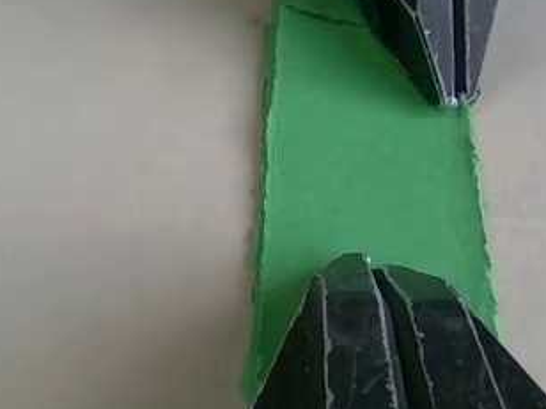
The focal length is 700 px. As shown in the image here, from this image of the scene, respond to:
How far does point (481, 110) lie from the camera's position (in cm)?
12.2

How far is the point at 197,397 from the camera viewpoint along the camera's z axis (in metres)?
0.097

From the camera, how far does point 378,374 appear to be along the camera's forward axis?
0.219 ft

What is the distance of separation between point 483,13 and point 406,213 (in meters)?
0.036

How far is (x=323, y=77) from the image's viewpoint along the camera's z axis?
125mm

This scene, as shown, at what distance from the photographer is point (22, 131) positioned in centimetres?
12.0

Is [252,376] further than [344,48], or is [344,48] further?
[344,48]

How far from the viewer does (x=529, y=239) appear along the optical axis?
110mm

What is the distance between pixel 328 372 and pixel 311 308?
0.014 meters

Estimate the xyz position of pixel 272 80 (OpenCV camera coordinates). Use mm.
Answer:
(0, -22, 125)

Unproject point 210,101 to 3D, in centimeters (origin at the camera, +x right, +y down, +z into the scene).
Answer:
(-1.1, -1.8, 12.2)

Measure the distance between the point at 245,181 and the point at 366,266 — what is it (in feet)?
0.099

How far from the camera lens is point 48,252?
109 millimetres

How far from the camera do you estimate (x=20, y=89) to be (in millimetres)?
123

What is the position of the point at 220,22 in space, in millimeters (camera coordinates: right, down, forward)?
(-10, -34, 130)

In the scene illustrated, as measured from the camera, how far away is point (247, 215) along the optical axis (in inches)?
4.42

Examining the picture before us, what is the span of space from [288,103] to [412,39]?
0.94 inches

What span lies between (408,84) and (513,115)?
0.064 feet

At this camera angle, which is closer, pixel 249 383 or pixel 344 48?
pixel 249 383

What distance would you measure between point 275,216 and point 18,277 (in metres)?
0.040

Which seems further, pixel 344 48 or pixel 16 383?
pixel 344 48
